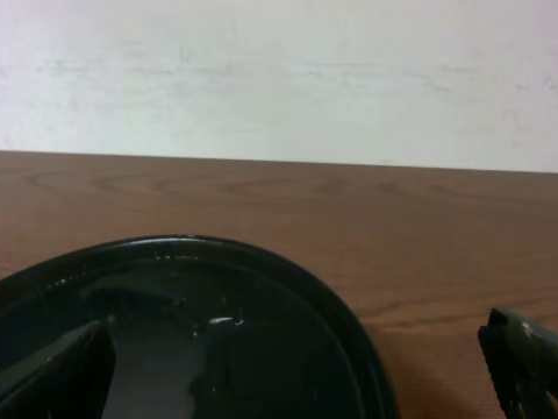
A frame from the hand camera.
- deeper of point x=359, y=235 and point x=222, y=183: Point x=222, y=183
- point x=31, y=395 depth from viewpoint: 69 millimeters
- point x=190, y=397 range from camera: 273 millimeters
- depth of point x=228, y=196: 539 millimeters
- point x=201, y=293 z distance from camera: 355 millimeters
